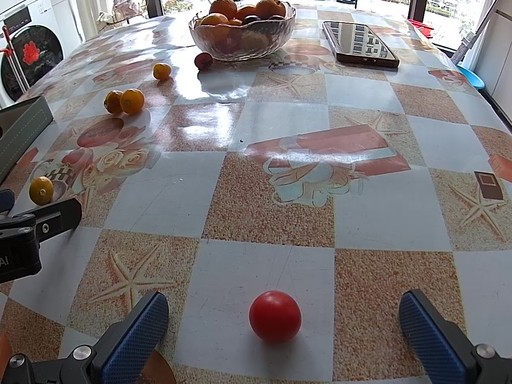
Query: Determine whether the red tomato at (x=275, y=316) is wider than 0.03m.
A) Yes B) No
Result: B
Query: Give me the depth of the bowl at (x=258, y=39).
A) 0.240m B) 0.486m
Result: A
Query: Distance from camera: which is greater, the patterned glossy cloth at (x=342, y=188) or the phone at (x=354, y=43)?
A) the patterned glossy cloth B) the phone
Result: B
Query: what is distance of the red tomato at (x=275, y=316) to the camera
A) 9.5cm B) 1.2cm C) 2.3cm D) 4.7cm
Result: A
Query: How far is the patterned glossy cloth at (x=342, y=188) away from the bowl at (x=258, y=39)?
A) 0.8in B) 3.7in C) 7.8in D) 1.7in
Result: C
